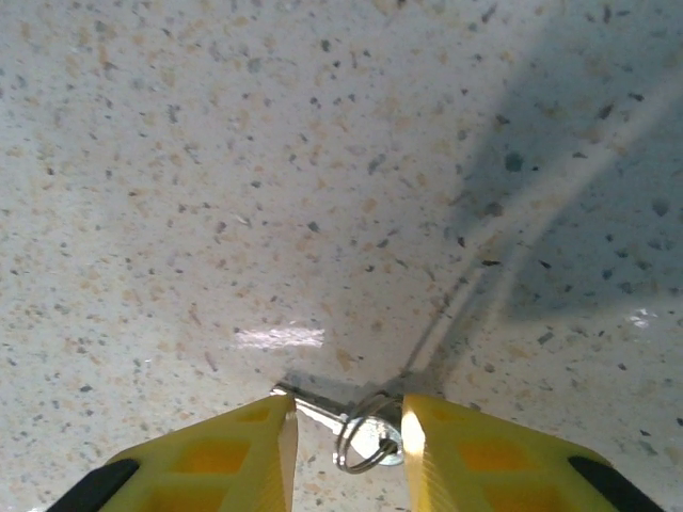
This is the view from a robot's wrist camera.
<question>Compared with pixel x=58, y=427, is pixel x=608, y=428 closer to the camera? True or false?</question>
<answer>True.</answer>
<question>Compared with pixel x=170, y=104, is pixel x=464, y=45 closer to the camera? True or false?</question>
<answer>True.</answer>
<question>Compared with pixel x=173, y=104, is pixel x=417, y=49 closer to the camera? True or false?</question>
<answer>True.</answer>
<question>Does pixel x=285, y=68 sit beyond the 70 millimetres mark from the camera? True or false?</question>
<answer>True.</answer>
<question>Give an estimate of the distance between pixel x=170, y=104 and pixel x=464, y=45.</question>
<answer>72 millimetres.</answer>
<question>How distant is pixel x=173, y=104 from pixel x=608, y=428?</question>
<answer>128 millimetres.</answer>
